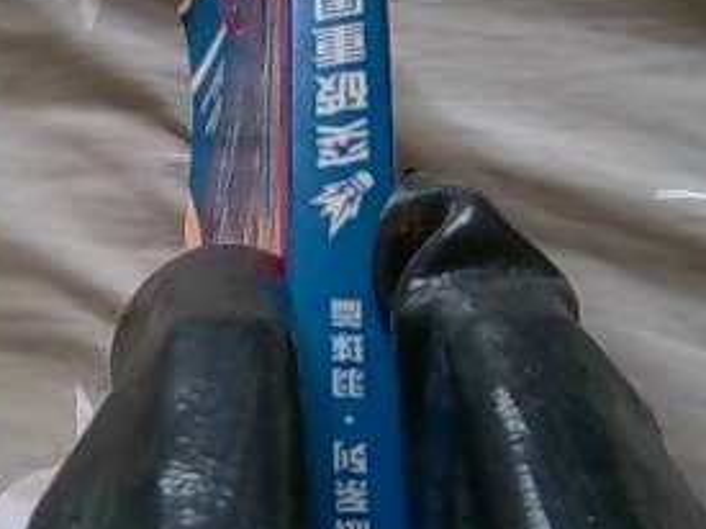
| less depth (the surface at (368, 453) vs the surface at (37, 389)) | the surface at (368, 453) |
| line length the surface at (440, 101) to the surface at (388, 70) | 0.15 meters |
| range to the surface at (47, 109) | 0.27 meters |
